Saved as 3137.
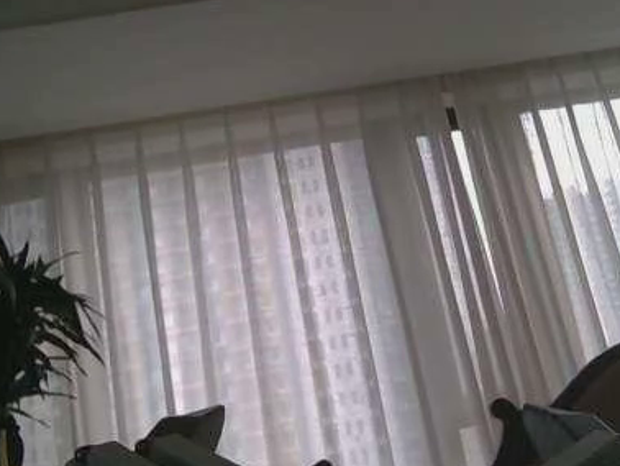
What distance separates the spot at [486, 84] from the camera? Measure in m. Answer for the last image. That's 2.82 m.
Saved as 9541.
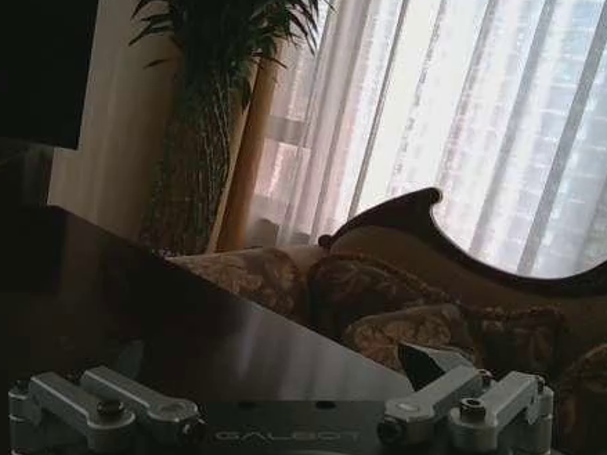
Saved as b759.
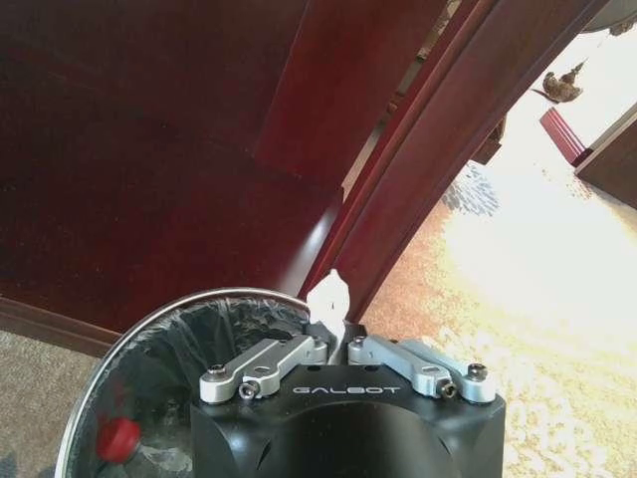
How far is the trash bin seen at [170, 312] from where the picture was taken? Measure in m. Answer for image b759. Roughly 0.29 m from the viewpoint.
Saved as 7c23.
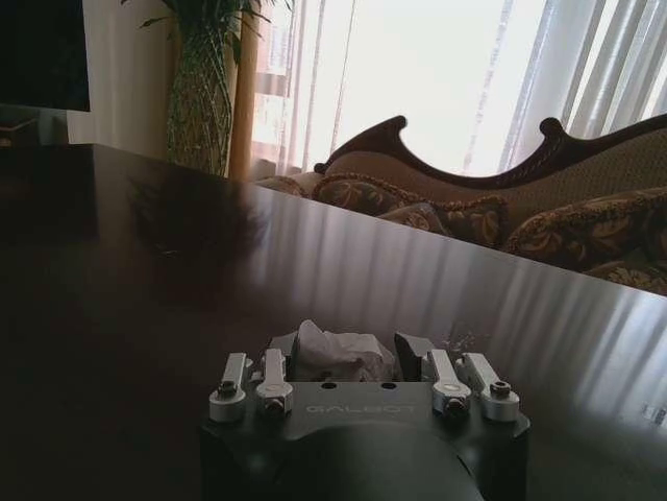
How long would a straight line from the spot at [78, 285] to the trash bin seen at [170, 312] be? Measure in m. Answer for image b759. I get 0.26 m.
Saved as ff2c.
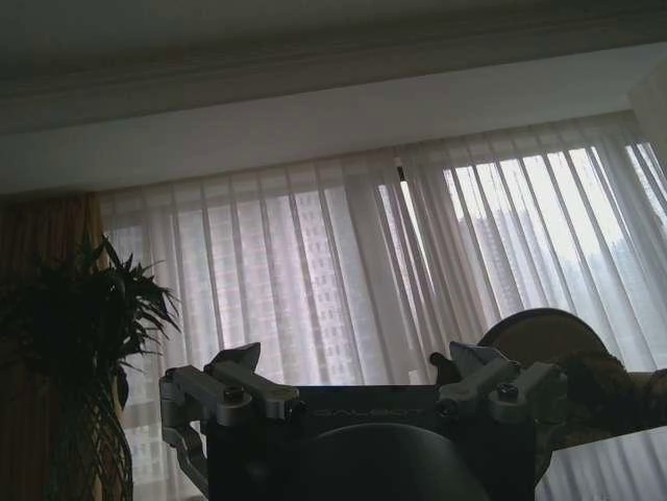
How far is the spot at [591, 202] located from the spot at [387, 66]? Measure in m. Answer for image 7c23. Close to 1.34 m.
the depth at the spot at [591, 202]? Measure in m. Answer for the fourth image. Its depth is about 1.26 m.
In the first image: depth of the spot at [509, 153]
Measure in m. Looks like 2.73 m.
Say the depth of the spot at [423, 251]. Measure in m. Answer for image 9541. 1.75 m, roughly.
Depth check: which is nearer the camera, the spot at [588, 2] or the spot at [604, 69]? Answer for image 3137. I'd say the spot at [588, 2].
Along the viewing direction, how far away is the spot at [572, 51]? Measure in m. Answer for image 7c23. The spot at [572, 51] sits about 1.81 m away.
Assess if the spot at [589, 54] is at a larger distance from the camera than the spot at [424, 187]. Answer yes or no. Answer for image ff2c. no
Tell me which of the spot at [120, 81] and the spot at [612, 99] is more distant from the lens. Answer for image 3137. Looks like the spot at [612, 99].
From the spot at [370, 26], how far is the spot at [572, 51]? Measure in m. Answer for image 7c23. The distance is about 0.98 m.
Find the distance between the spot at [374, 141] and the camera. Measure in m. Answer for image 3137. Approximately 2.72 m.
